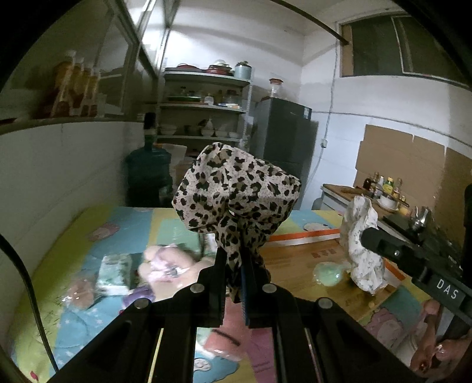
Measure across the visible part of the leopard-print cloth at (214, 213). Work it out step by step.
Physical size ≈ 7.1 cm
Edges: (175, 194), (267, 239)
Size in the image = √((267 − 175)² + (239 − 194)²) = 102 px
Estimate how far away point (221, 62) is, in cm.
156.8
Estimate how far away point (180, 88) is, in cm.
180.2
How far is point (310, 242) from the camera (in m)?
0.394
